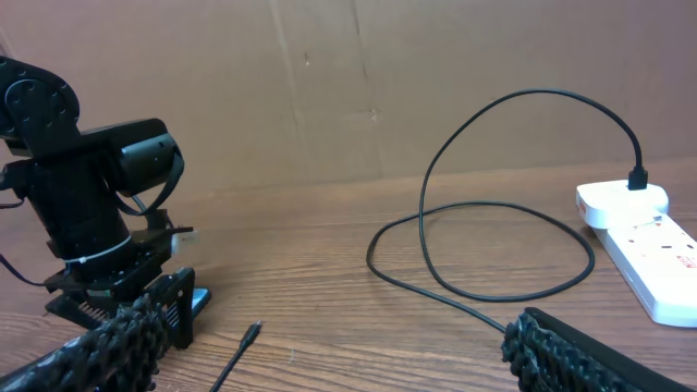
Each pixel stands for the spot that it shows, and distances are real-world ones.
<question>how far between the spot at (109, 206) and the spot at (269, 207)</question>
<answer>341 millimeters</answer>
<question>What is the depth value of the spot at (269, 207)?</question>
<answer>645 millimeters</answer>
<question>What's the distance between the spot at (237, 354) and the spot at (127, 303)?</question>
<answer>110 millimeters</answer>
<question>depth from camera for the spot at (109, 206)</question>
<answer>312 millimeters</answer>
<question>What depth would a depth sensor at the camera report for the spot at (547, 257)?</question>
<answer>373 millimeters</answer>
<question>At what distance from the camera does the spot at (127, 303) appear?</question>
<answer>307 millimeters</answer>
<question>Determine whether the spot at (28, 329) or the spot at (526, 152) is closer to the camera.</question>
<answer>the spot at (28, 329)</answer>
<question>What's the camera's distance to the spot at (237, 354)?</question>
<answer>339 millimeters</answer>
